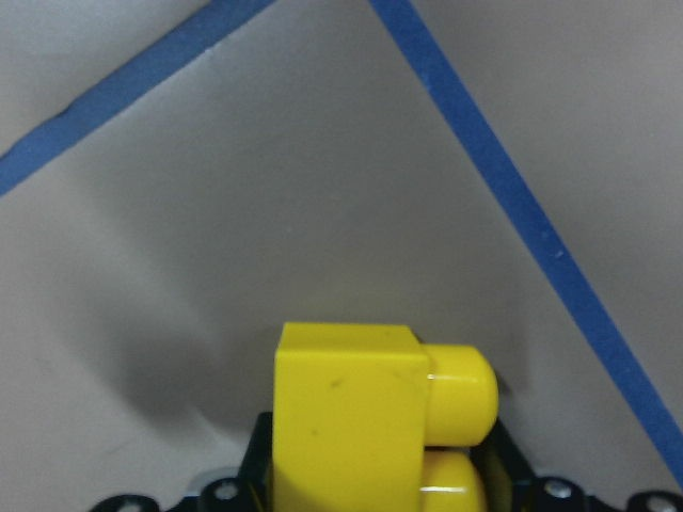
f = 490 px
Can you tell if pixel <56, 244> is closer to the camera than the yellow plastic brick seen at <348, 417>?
No.
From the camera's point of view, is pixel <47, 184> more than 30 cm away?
No.
